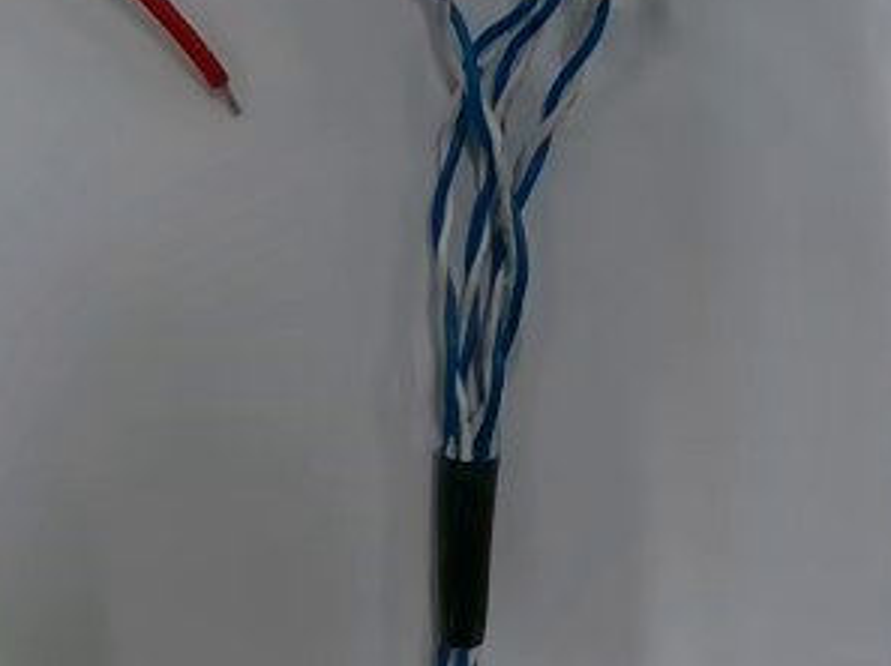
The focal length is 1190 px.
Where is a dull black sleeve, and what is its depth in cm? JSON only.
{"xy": [469, 547], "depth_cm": 11.9}
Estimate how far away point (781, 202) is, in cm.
11.5
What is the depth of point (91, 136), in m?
0.112
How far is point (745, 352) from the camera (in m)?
0.118
